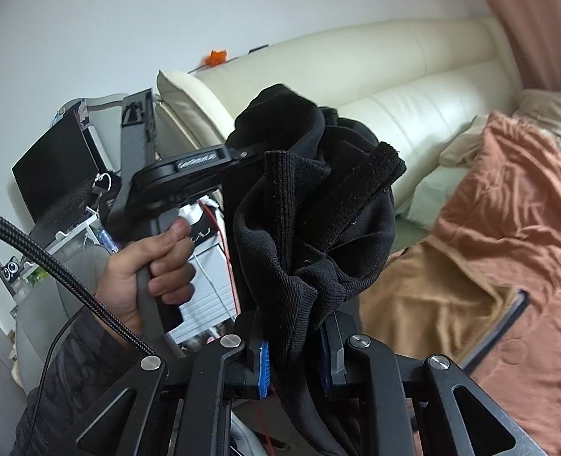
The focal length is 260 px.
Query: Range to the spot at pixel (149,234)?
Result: Approximately 214 millimeters
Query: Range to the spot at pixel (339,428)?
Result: Approximately 98 millimeters
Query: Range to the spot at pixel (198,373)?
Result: Approximately 65 millimeters
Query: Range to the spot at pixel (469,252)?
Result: Approximately 424 millimeters
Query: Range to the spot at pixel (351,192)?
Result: Approximately 85 millimeters
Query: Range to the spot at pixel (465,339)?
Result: Approximately 286 millimeters
